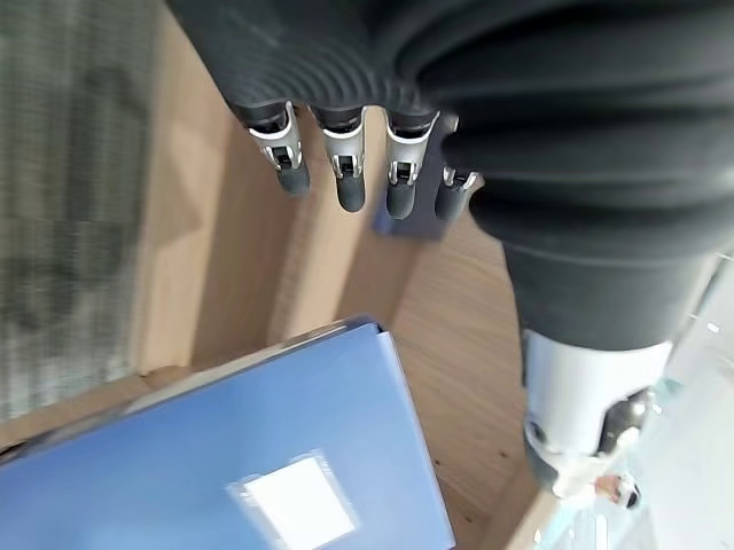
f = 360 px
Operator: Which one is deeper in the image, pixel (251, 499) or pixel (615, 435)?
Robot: pixel (251, 499)
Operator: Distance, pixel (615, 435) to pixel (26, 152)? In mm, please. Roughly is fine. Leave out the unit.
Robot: 812
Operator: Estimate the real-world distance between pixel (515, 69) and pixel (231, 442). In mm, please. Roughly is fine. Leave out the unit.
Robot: 185
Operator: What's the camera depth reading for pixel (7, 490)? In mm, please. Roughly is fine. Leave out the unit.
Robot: 142
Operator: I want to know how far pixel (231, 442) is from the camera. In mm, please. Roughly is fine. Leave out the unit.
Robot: 176
